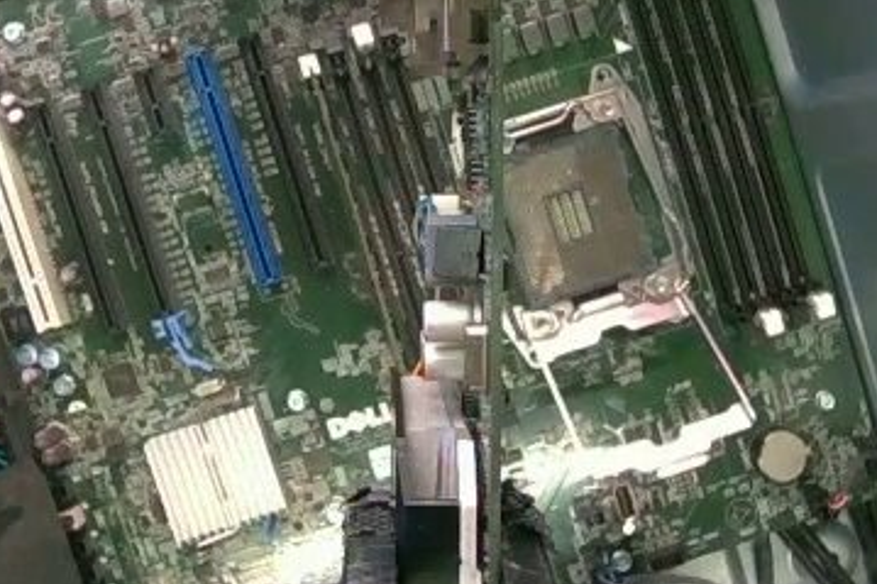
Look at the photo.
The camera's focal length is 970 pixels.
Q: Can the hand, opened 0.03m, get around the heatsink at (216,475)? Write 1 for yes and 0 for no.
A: 0
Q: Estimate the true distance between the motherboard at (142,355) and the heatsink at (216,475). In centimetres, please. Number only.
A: 5.3
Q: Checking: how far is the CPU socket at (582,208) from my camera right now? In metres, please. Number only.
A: 0.366
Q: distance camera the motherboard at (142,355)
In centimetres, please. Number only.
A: 36.4
